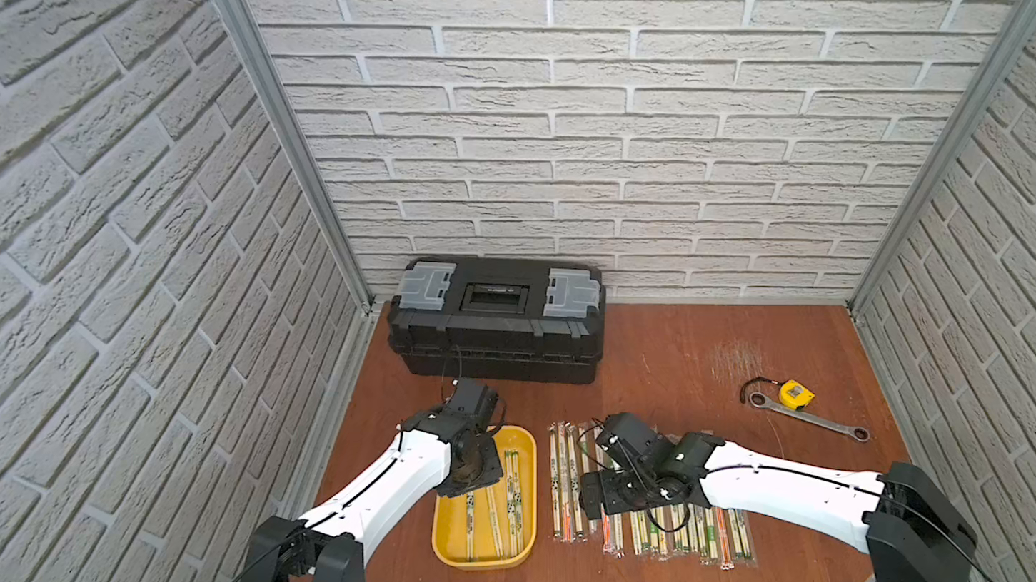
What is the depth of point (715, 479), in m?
0.573
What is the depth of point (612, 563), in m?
0.855
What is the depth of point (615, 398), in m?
1.063
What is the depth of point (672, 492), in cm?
60.8
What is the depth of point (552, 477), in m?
0.943
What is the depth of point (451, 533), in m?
0.880
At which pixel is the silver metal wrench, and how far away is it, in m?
(761, 401), 1.053 m
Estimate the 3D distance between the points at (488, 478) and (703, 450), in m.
0.345
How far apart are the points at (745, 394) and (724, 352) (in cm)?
11.8
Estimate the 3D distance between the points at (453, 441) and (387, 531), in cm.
12.6
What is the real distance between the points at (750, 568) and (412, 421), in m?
0.593
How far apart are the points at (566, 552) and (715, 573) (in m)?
0.247
